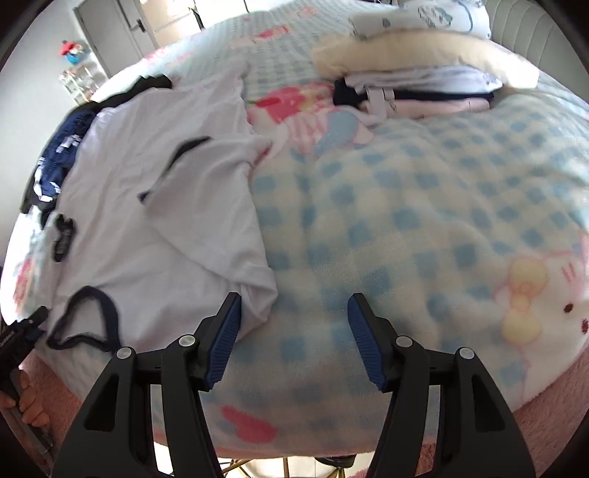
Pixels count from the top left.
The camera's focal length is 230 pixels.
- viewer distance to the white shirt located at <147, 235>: 16.2 cm.
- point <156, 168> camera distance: 22.0 cm.
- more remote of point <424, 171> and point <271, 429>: Point <424, 171>.
